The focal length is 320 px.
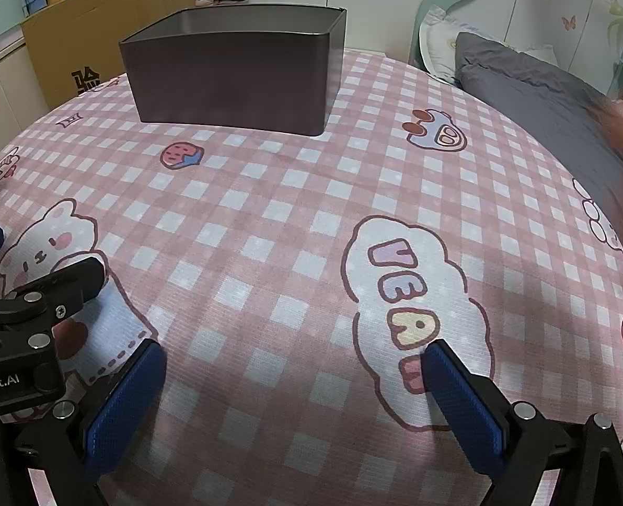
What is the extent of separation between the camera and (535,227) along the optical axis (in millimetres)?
160

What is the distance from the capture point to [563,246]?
0.503ft

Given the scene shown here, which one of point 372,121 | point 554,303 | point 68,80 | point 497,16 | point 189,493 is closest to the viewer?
point 189,493

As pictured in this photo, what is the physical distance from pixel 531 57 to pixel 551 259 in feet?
4.012

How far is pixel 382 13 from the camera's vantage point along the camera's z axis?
1036mm

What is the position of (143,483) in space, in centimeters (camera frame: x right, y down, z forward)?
(-5.6, 7.9, 7.8)

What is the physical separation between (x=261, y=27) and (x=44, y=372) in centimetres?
26.8

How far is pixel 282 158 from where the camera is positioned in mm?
179

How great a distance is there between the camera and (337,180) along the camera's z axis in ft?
0.555

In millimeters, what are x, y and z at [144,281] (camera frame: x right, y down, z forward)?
(-72, 12, 127)

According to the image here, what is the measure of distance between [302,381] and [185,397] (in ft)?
0.138

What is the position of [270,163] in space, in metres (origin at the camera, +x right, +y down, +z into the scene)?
(-0.023, -0.050, 0.176)

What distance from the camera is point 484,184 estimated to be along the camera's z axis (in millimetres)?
178

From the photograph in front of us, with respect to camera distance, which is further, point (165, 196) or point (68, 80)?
point (68, 80)

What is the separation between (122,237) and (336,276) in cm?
10.5

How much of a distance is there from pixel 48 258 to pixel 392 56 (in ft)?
4.771

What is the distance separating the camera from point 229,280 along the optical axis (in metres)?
0.129

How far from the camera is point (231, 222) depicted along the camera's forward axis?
0.149m

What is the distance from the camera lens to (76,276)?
10.4cm

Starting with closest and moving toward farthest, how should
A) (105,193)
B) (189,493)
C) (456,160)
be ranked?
(189,493), (105,193), (456,160)

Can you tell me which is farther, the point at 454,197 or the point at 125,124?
the point at 125,124

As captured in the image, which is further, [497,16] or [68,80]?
[497,16]

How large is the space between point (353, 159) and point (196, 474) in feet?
0.564
